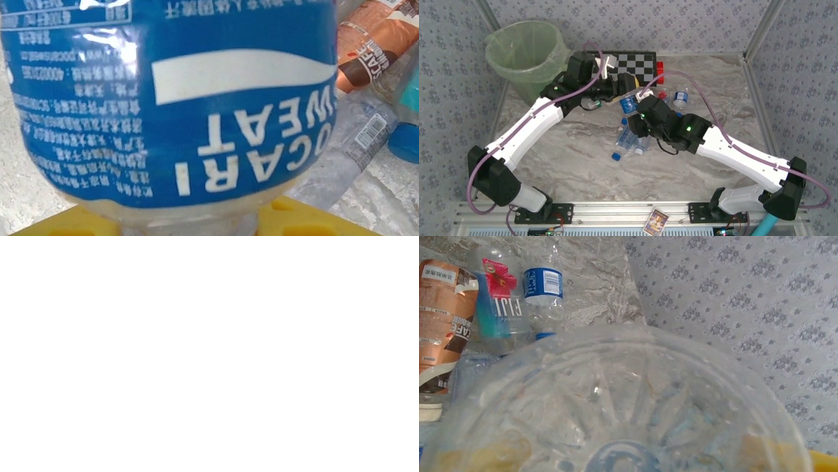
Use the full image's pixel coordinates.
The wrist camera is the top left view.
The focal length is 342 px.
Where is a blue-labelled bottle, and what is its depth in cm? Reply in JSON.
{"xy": [167, 45], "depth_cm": 4.8}
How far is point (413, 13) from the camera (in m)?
0.292
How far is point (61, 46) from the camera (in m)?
0.053
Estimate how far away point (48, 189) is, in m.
0.352
